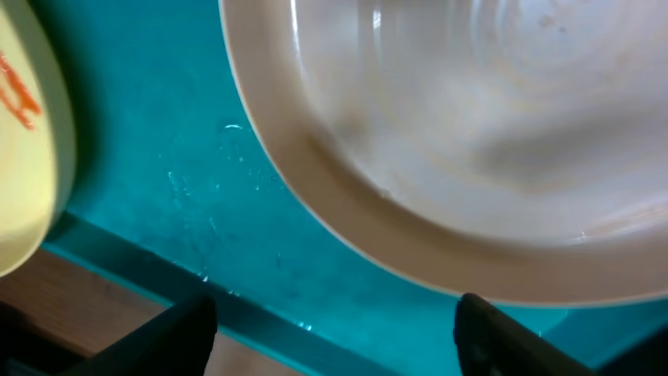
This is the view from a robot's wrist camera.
- Find the difference in distance from the camera, the spot at pixel [477, 244] versus the spot at pixel [236, 16].
Options: 4in | 1in | 2in
- 1in
- Find the difference in distance from the camera, the spot at pixel [197, 254] versus the spot at pixel [239, 76].
Options: 4in | 2in | 3in | 6in
- 2in
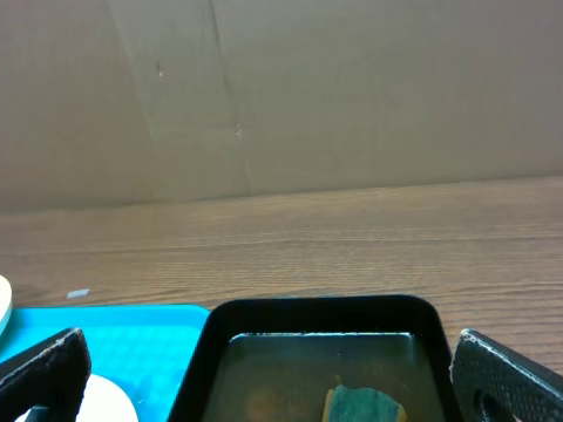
- Find the difference in distance from the camera, the spot at pixel [483, 67] versus the spot at pixel [504, 400].
Options: 5in | 17in | 9in | 3in
- 17in
- Find the difference in distance from the camera, the spot at pixel [29, 205] versus the spot at pixel [148, 137].
Options: 4in | 8in | 2in | 16in
- 4in
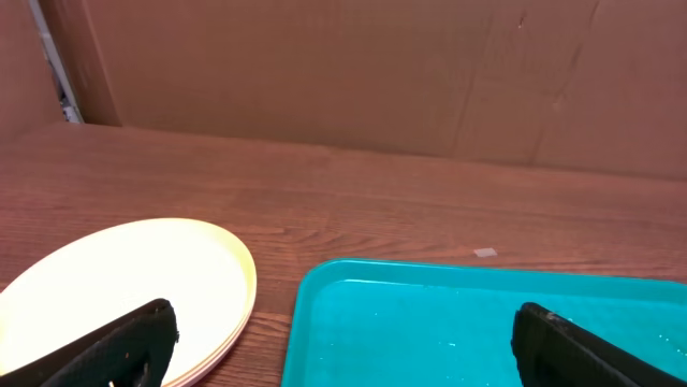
- Find the difference in distance from the camera, the spot at pixel [564, 98] versus the spot at pixel [603, 234].
Options: 4in | 3in
- 4in
- Find the difference in distance from the camera, the spot at pixel [487, 103] versus the spot at pixel [172, 228].
Options: 20in | 9in | 43in
- 9in
